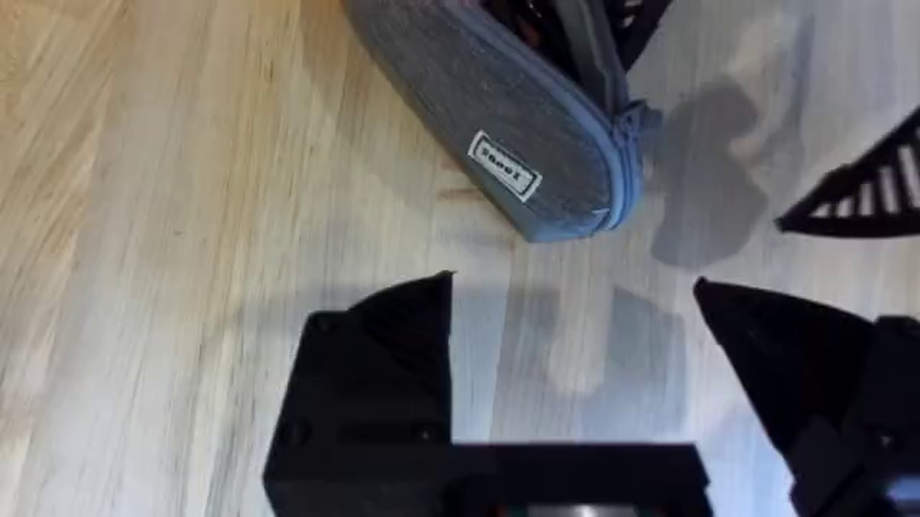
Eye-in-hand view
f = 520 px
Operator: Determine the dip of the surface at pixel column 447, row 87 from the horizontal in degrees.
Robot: roughly 69 deg
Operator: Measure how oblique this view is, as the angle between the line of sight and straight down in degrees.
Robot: roughly 8 deg
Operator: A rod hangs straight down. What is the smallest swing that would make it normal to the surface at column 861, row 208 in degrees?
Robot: roughly 69 deg
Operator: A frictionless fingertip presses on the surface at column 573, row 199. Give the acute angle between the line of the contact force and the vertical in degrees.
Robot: roughly 61 deg
